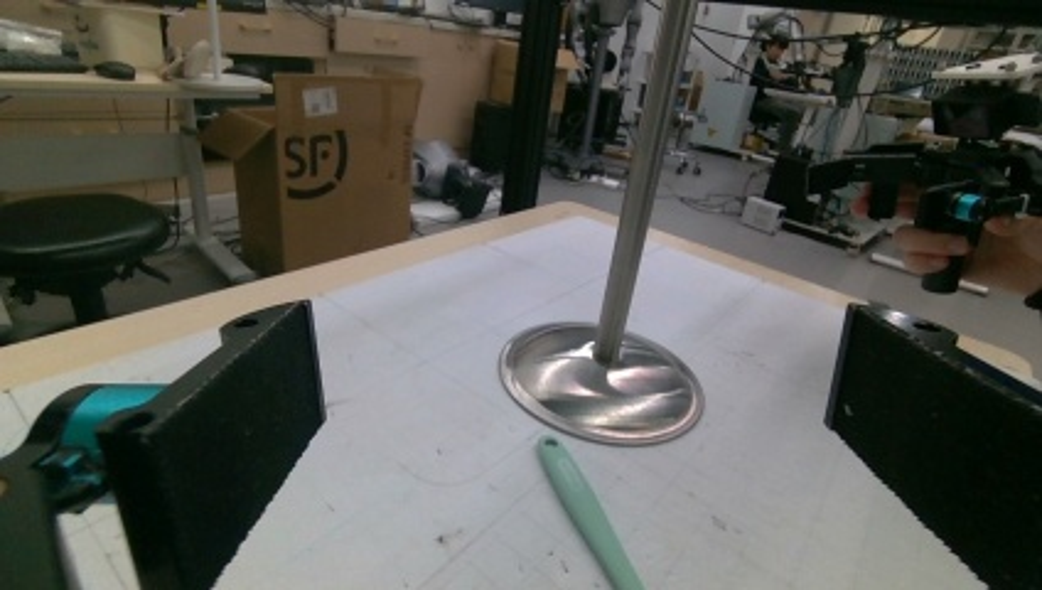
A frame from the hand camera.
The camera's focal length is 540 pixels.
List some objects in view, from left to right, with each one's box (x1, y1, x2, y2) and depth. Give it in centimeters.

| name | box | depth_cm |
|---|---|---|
| black round stool | [0, 194, 170, 324] | 93.1 |
| metal stand | [179, 98, 258, 285] | 179.0 |
| brown cardboard box | [202, 74, 420, 275] | 165.7 |
| brown cardboard box | [489, 39, 578, 113] | 325.7 |
| metal stand | [499, 2, 703, 445] | 37.5 |
| green plastic utensil | [538, 435, 644, 590] | 28.6 |
| metal stand | [570, 25, 612, 177] | 371.0 |
| brown cardboard box | [868, 96, 931, 120] | 327.4 |

